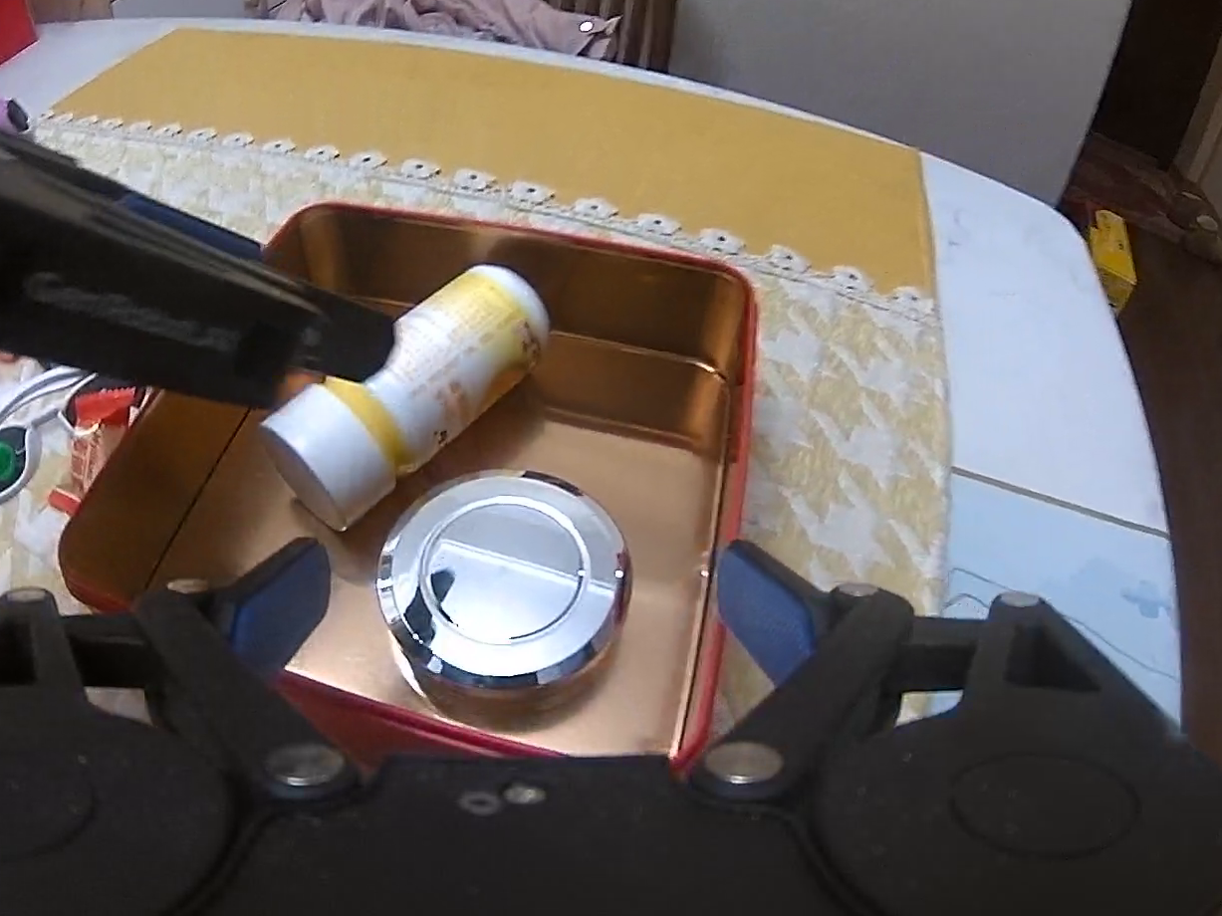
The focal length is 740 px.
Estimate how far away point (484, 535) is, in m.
0.220
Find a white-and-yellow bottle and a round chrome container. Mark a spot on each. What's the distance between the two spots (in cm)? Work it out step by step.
White-and-yellow bottle: pixel (424, 386), depth ≈ 23.9 cm
Round chrome container: pixel (509, 585), depth ≈ 20.8 cm
Difference across the image ≈ 6.4 cm
Depth difference = 23.9 - 20.8 = 3.1 cm
Distance = √(difference across the image² + depth difference²) = √(6.4² + 3.1²) = 7.1 cm
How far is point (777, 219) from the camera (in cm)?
38.5
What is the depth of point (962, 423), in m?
0.290
